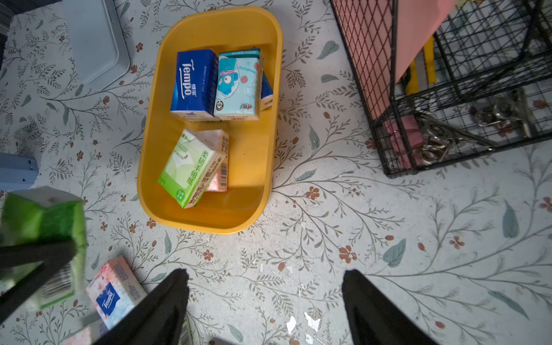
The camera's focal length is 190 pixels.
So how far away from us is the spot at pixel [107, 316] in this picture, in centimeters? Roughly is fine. 26
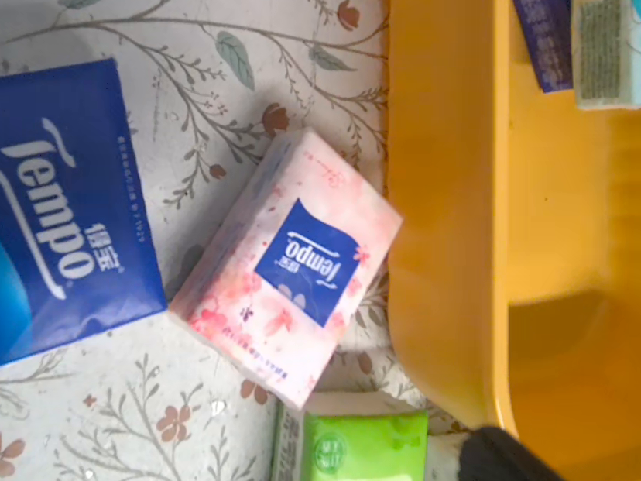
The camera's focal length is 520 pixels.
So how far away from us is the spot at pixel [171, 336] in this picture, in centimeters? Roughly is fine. 19
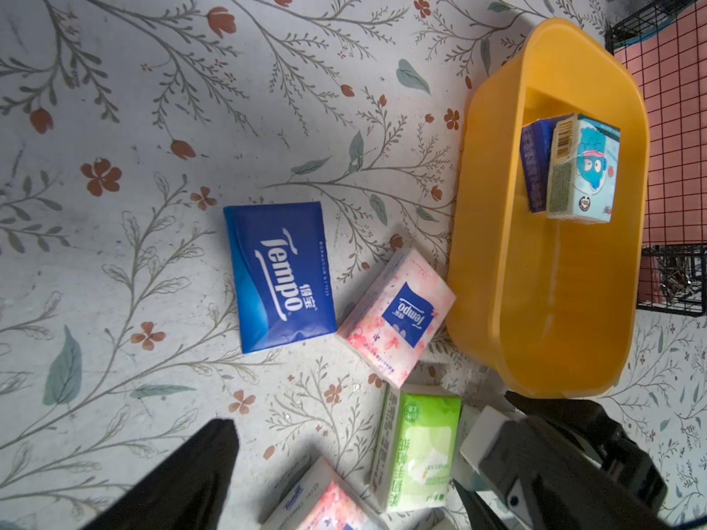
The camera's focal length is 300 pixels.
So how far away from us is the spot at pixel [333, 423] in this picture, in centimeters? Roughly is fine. 21
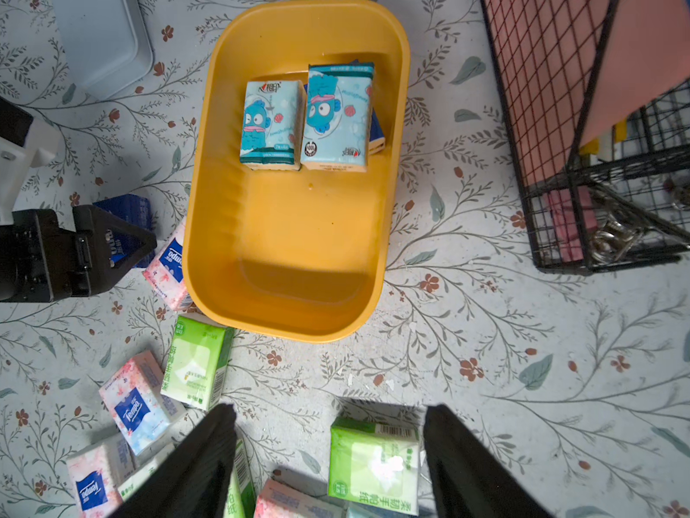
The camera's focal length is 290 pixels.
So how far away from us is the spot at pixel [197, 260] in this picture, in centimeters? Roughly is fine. 24
